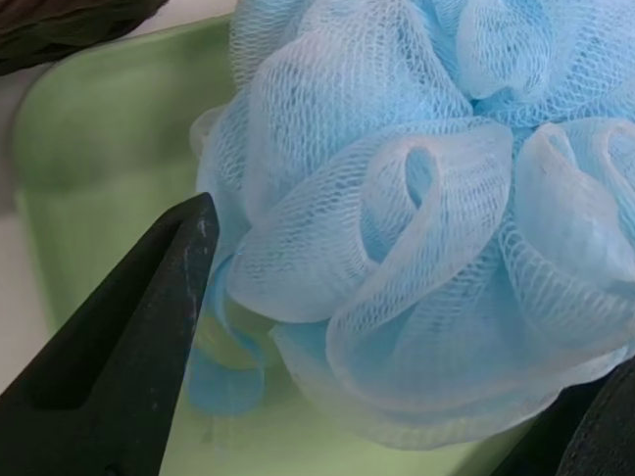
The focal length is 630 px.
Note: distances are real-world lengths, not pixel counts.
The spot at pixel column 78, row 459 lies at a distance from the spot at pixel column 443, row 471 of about 6 in.
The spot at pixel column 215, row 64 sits 9 in from the camera.
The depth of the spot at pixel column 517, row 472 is 7 in.
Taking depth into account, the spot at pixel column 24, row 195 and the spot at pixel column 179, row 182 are 2 in apart.
